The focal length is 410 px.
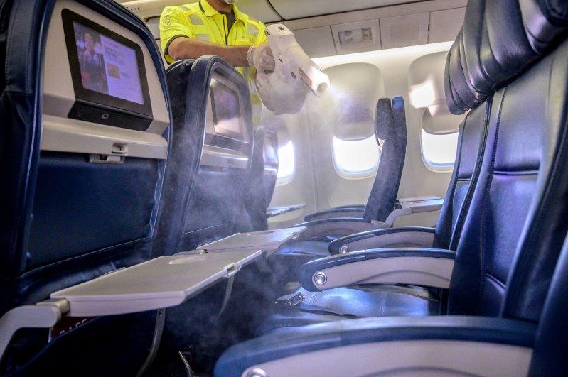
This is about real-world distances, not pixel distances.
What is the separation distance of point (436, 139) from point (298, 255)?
3.67 m

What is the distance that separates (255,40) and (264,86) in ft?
3.71

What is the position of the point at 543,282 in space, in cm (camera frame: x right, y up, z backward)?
(46, -17, -73)

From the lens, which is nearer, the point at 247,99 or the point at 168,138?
the point at 168,138

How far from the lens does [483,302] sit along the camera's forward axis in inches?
44.1

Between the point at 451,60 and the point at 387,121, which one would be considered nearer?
the point at 451,60

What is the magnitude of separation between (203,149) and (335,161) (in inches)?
175

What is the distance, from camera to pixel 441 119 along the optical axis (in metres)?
5.47

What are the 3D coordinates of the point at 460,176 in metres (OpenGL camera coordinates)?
(0.84, 0.06, -1.93)

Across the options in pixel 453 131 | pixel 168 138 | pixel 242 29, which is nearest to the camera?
pixel 168 138

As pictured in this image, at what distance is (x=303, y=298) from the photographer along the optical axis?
1.79m

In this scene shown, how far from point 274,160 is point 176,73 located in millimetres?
2120

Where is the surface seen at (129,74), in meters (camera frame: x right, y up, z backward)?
(-0.44, 0.33, -1.17)

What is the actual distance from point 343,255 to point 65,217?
947 mm

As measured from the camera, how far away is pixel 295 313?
1562mm

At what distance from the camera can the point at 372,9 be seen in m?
4.11

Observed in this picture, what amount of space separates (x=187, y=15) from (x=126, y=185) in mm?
2086

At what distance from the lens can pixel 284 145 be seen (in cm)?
599

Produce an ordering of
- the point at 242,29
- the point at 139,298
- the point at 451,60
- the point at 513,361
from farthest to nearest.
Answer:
the point at 242,29, the point at 451,60, the point at 139,298, the point at 513,361

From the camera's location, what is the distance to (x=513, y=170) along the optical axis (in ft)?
3.39

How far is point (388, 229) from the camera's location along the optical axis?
2136 mm

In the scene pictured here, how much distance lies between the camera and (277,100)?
227cm

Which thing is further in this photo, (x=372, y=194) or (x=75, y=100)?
(x=372, y=194)
